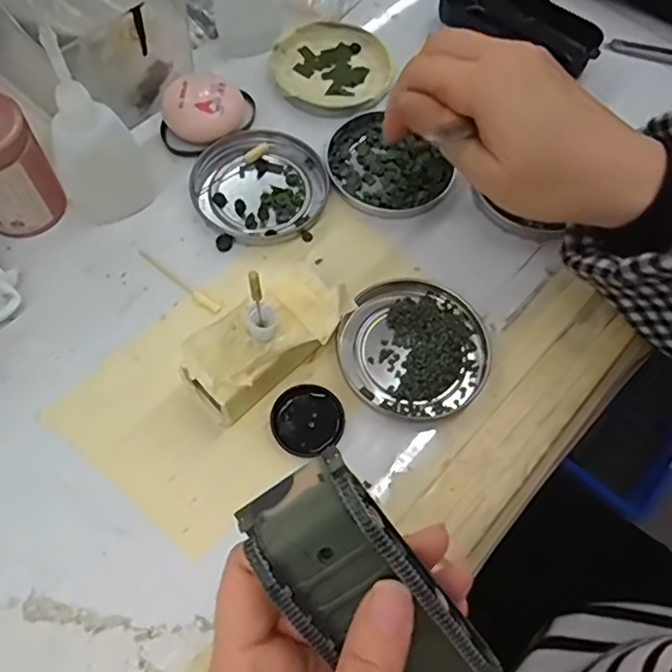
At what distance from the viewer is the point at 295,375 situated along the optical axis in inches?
12.12

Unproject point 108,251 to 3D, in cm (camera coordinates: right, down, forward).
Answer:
(-12.7, -4.7, 33.1)

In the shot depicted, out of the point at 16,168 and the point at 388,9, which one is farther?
the point at 388,9

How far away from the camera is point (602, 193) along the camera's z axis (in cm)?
26.7

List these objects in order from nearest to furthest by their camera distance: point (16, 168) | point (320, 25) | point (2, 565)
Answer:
1. point (2, 565)
2. point (16, 168)
3. point (320, 25)

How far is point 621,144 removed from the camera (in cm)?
27.0

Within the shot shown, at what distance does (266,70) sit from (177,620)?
1.075ft

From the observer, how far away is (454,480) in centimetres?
29.0

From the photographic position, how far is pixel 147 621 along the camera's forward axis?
25.5 centimetres

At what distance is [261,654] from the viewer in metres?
0.19

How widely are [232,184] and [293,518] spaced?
9.02 inches

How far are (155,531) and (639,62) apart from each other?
452mm

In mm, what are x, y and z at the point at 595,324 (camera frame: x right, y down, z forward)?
(146, -7, 333)

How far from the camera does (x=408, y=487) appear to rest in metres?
0.29

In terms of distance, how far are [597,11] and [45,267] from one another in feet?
1.44

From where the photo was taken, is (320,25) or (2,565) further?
(320,25)

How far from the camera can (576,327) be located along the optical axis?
33.3 cm

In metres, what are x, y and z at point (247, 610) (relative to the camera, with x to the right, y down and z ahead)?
(-0.030, 0.093, 0.200)

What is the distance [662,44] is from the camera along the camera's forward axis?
43.7 centimetres

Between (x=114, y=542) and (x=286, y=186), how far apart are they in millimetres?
217

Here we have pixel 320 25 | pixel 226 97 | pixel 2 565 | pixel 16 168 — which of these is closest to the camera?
pixel 2 565

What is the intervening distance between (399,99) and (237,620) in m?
0.24

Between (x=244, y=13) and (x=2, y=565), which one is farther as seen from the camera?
(x=244, y=13)
